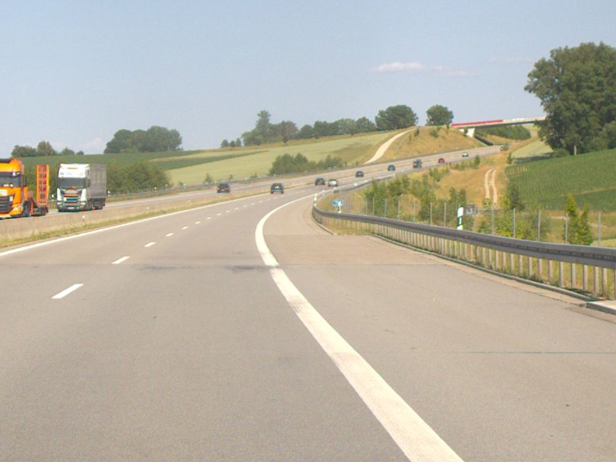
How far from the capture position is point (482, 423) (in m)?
15.2

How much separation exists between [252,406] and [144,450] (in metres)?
3.02

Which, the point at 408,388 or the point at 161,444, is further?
the point at 408,388

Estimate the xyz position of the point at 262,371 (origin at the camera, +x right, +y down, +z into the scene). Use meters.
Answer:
(-0.40, 1.23, 19.46)

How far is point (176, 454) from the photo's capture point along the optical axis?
1337 centimetres

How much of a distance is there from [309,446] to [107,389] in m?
4.12

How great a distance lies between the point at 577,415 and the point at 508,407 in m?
0.71

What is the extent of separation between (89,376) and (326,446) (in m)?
5.32

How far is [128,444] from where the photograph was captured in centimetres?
1382

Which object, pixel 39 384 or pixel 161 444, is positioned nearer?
pixel 161 444

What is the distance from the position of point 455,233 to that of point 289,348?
40.3 meters

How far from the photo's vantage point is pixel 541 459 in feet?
43.4

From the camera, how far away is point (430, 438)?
46.5ft

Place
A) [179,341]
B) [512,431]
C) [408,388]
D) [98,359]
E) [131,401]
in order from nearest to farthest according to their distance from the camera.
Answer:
[512,431]
[131,401]
[408,388]
[98,359]
[179,341]

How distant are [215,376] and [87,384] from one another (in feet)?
4.52

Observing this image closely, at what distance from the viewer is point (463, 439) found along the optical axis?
14.2 meters

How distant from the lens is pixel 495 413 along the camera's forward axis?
16.0m

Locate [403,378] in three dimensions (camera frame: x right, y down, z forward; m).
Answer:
(0.82, 1.25, 19.04)

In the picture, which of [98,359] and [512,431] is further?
[98,359]

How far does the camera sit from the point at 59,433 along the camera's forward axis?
14401 millimetres

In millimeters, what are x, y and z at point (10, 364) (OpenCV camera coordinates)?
(-2694, 1199, 20000)

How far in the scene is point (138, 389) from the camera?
17.7m

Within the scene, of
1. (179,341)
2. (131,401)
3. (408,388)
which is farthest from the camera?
(179,341)
